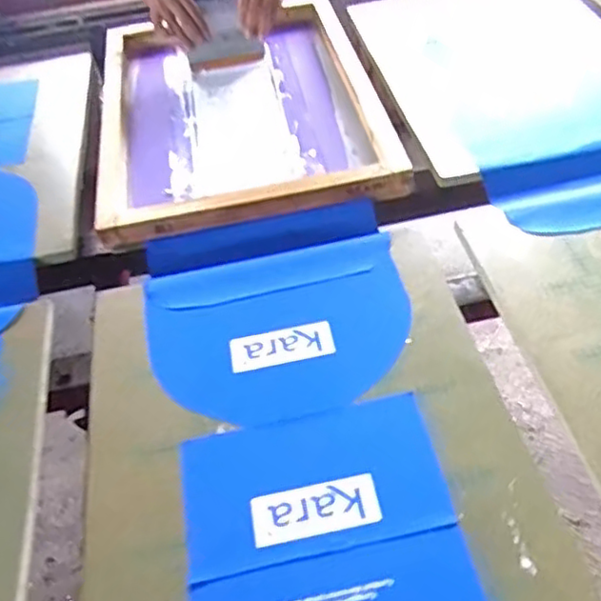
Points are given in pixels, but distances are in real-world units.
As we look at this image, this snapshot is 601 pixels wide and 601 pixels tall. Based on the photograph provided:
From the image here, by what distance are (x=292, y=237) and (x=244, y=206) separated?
89 mm

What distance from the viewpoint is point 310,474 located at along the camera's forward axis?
2.268ft

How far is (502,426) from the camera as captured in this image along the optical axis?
69.7 centimetres

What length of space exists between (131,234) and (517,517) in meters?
0.639

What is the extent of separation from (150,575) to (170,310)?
33.9 cm

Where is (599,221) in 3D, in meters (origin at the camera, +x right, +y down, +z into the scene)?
(0.406, -0.107, 0.907)

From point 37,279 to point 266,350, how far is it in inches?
15.78

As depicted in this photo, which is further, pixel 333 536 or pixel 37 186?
pixel 37 186

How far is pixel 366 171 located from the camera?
3.300ft

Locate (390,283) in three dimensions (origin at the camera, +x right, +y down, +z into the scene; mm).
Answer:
(116, -22, 874)

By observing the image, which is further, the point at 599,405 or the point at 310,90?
the point at 310,90

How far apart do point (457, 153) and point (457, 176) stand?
0.066 m

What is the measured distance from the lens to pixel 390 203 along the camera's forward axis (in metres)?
1.046

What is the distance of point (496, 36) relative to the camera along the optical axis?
1.397m

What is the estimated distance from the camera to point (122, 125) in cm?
121.0

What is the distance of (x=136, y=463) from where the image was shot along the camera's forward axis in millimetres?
722

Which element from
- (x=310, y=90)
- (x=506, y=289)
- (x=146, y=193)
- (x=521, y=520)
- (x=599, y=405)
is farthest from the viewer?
(x=310, y=90)

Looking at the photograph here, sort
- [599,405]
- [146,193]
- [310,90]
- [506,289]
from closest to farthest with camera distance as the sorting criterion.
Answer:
[599,405], [506,289], [146,193], [310,90]

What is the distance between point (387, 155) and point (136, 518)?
25.44 inches

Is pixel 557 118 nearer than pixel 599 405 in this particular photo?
No

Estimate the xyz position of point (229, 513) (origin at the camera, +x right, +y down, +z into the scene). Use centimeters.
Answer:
(-7.0, 20.9, 66.9)

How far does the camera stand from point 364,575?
61.4cm

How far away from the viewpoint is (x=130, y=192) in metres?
1.070
